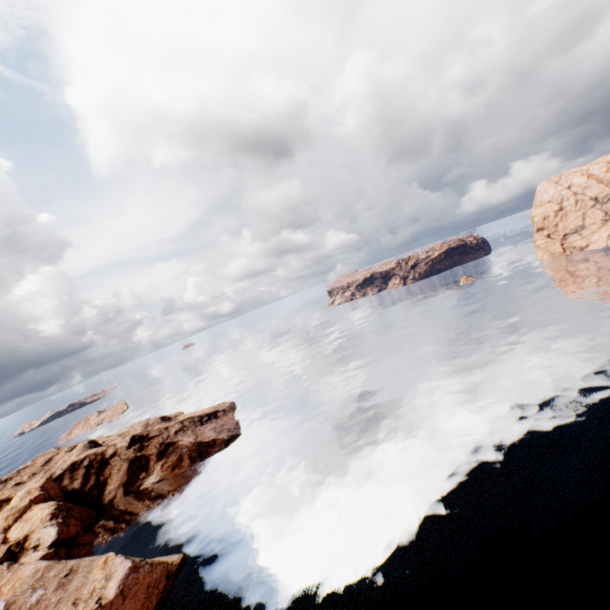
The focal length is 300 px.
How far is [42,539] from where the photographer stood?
46500 millimetres

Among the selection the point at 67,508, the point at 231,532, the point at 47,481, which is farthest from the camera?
the point at 47,481

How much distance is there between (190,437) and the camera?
6544 centimetres

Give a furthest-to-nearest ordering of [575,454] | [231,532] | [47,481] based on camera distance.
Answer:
[47,481] → [231,532] → [575,454]

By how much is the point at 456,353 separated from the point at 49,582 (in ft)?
237

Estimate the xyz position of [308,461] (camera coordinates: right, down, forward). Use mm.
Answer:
(538, 25269, 49156)

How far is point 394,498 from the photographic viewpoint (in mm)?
36031

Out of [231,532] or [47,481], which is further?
[47,481]

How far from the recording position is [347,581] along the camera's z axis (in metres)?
28.9

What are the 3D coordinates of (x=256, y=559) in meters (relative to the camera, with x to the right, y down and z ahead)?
(-5.52, 29.26, 35.00)

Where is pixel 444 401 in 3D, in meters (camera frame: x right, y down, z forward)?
(23.35, 16.18, 51.00)

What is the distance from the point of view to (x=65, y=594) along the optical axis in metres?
31.4

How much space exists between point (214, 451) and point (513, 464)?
174 feet

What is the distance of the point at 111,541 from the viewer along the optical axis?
48344mm

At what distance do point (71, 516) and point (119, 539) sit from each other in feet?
33.6

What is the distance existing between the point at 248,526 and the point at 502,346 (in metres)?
56.2

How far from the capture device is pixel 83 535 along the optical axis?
164ft

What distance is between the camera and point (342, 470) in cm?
4412

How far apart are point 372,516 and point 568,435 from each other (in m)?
24.7

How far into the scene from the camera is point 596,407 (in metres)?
37.8

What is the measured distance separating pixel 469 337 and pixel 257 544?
60399 millimetres

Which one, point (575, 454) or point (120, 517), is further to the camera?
point (120, 517)

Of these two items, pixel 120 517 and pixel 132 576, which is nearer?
pixel 132 576
